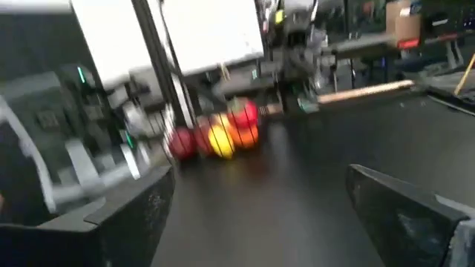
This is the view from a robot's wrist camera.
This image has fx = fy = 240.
[request] Check the length of the yellow lemon-like fruit at (221, 143). Use mm.
[reply] 82 millimetres
[request] How wide do my fingers need to spread to hold the yellow lemon-like fruit at (221, 143)? Use mm.
[reply] 49 millimetres
[request] How wide does the red fruit at (182, 147) measure? Use mm.
[reply] 67 millimetres
[request] So how far away from us is the tomato at (243, 113) in this picture? Use mm.
[reply] 530 millimetres
